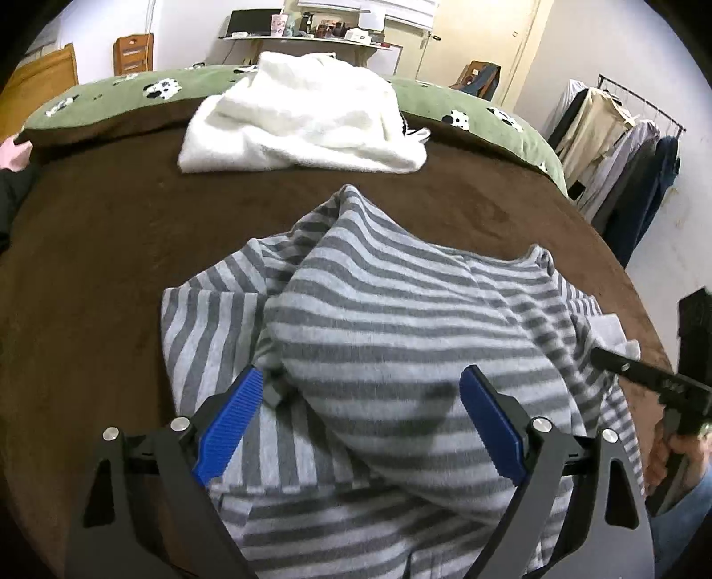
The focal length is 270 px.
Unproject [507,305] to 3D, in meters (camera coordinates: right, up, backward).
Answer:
(0.130, -0.008, -0.211)

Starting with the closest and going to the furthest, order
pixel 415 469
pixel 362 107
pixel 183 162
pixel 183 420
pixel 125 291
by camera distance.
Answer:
pixel 183 420, pixel 415 469, pixel 125 291, pixel 183 162, pixel 362 107

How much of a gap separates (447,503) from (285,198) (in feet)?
1.111

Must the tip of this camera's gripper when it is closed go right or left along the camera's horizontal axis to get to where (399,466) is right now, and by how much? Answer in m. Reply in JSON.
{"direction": "right", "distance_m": 0.021}

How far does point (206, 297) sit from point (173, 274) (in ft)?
0.226

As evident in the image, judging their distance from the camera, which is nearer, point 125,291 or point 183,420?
point 183,420

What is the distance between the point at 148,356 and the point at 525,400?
0.252 meters

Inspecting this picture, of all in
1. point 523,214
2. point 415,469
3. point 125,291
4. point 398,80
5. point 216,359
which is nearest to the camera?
point 415,469

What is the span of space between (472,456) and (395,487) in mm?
61

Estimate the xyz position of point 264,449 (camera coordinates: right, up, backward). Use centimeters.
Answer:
(-5.0, -8.3, -12.6)

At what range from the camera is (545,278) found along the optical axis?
241 mm

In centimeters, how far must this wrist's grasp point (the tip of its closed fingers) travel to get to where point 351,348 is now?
1.0

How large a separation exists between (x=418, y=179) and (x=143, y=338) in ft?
1.464

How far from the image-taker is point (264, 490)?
111 mm

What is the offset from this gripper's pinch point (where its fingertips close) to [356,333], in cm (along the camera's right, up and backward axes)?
(0.0, 1.5, -1.0)

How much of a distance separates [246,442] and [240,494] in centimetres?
3.3

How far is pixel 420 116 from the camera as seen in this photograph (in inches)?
20.90

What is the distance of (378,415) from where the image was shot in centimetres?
12.4

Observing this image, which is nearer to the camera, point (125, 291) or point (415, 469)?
point (415, 469)

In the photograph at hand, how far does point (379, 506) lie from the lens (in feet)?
0.428

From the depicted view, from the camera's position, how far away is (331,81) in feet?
1.209

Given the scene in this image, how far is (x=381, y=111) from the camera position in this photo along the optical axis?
0.426 meters

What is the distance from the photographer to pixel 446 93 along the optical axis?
1.917 ft

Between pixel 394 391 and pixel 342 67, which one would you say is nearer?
pixel 394 391

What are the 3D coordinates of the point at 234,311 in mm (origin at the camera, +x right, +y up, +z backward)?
(-89, -11, -186)

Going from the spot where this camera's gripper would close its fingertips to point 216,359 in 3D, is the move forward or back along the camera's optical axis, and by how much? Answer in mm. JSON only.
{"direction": "forward", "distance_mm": 26}

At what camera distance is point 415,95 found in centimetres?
53.9
